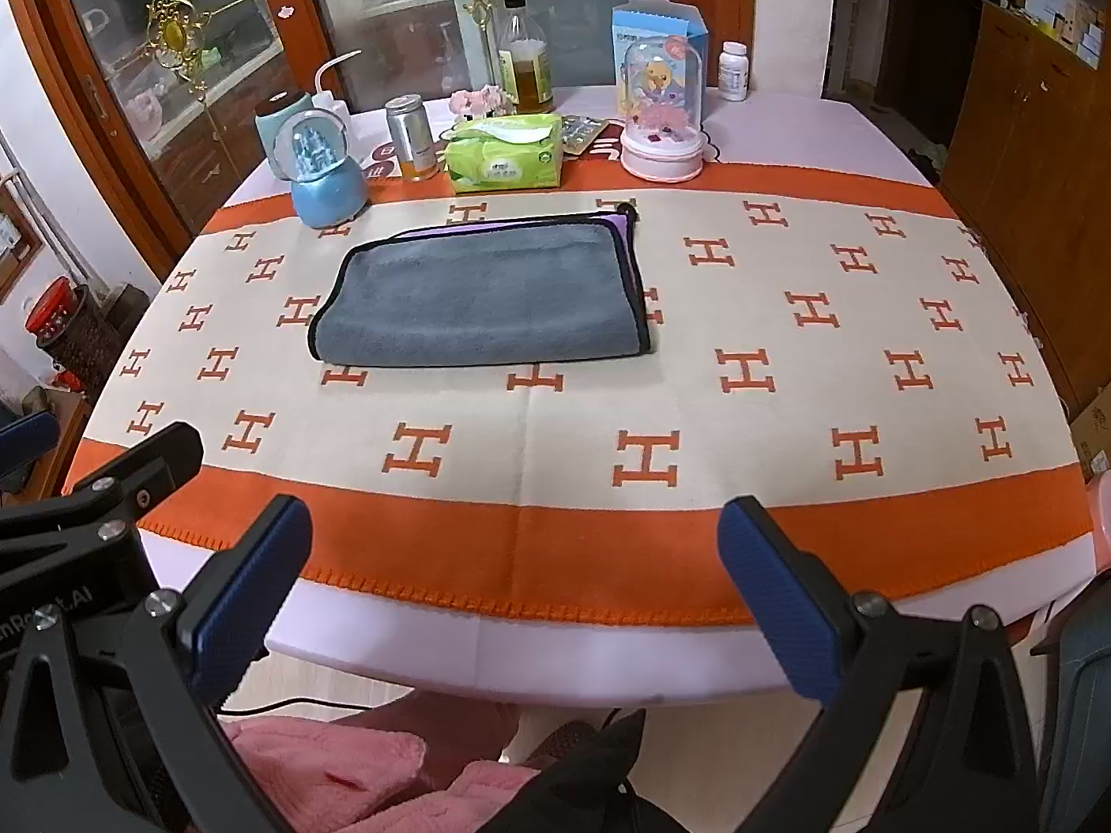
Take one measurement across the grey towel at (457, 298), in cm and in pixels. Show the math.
Real span ≈ 30.2 cm
Edges: (316, 315), (638, 278)
Span in pixels = √((638 - 316)² + (315 - 278)²) = 324 px
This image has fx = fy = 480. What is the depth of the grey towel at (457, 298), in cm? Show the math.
Depth = focal length × real span / span in pixels = 480 × 30.2 / 324 = 44.7 cm
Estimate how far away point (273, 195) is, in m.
0.684
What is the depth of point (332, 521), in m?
0.337
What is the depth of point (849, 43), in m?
2.161
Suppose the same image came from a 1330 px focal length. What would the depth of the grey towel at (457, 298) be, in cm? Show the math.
Depth = focal length × real span / span in pixels = 1330 × 30.2 / 324 = 124.0 cm
